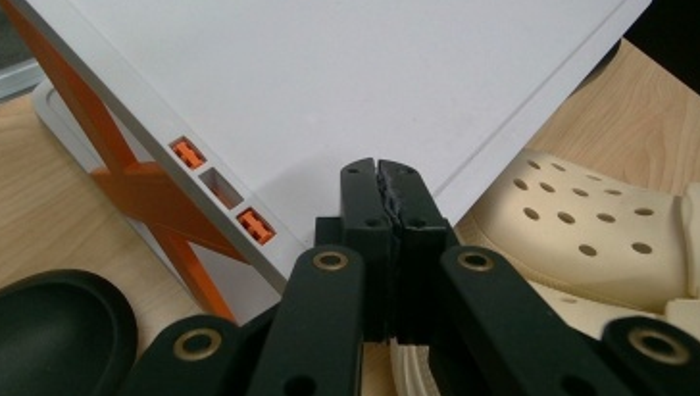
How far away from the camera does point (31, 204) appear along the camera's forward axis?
0.253 meters

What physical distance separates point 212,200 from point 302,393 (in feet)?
0.201

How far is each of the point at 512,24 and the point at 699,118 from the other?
44.2 cm

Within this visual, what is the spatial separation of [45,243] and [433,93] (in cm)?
24.5

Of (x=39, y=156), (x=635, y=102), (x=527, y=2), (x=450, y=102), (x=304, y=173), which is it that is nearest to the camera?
(x=304, y=173)

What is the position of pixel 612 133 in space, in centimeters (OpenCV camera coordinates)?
(26.3, -6.5, 42.4)

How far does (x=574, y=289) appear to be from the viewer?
0.251 metres

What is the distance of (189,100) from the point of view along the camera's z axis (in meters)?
0.114

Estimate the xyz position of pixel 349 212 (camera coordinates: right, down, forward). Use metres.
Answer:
(0.000, 0.003, 0.083)

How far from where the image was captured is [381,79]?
5.40 inches

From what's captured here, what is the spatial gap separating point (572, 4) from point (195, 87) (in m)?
0.169

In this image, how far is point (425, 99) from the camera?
0.138m

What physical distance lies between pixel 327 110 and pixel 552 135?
1.116 feet

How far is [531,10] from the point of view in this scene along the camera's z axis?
177 millimetres

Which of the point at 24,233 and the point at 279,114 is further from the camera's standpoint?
the point at 24,233

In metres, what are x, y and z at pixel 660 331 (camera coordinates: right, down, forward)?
(0.043, 0.019, 0.060)

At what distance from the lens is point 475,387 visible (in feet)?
0.233

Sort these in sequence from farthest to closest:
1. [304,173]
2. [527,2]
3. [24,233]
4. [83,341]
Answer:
[24,233], [83,341], [527,2], [304,173]

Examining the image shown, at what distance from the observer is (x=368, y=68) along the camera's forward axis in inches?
5.43

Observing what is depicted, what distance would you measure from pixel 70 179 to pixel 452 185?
0.258 meters

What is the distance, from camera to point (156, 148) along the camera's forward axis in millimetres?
108

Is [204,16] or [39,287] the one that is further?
[39,287]

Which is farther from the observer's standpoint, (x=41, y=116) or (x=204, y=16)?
(x=41, y=116)
